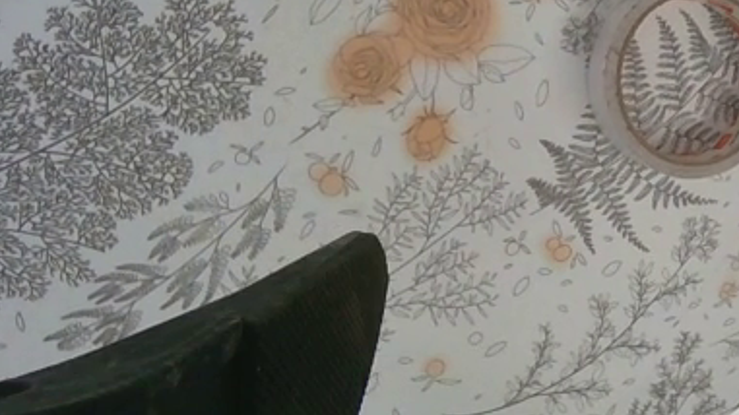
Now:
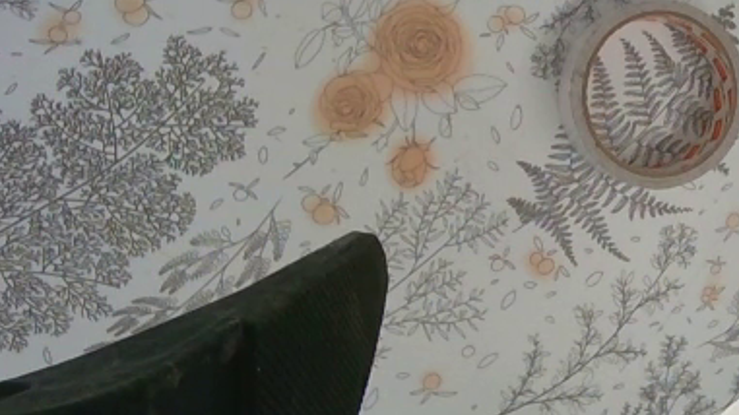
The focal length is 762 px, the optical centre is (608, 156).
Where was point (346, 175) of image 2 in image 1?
[357, 143]
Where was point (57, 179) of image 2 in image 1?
[40, 129]
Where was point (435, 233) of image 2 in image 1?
[449, 212]
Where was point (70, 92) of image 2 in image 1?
[59, 33]
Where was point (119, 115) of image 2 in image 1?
[113, 63]
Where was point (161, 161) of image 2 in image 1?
[157, 117]
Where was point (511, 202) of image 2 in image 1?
[530, 183]
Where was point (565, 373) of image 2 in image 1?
[575, 365]
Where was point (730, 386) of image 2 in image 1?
out of view
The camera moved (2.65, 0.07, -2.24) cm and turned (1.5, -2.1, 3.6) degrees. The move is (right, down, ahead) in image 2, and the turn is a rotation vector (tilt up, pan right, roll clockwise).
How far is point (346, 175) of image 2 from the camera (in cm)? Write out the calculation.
Same point in image 1: (357, 143)
Lens distortion: small
With the camera's turn undone = (357, 143) rotated by (-1.5, 2.1, -3.6) degrees = (388, 178)
Parallax in x = 388 − 346 = 42 px
Pixels from centre = 388 − 608 = -220 px
Depth = (focal length × move right − pixels from centre × move ahead) ÷ parallax = (762 × 2.65 − (-220) × (-2.24)) ÷ 42 = (2019.3 − 492.8) ÷ 42 = 1526.5 ÷ 42 = 36.3 cm
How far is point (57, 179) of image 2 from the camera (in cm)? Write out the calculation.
Same point in image 1: (40, 129)
Lens distortion: too large to triangulate
Estimated depth ≈ 32.1 cm
